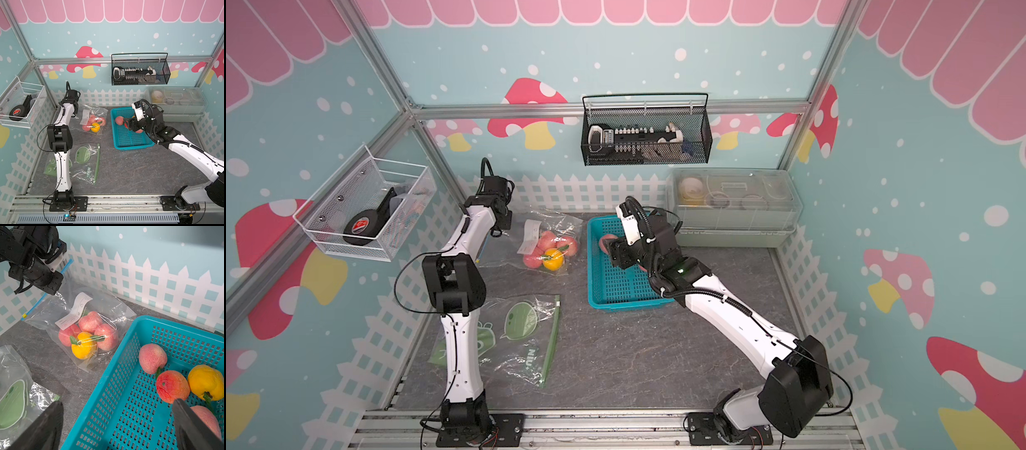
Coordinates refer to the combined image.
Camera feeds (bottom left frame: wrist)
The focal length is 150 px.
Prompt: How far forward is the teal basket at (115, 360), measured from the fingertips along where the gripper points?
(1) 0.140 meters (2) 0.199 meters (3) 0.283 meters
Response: 2

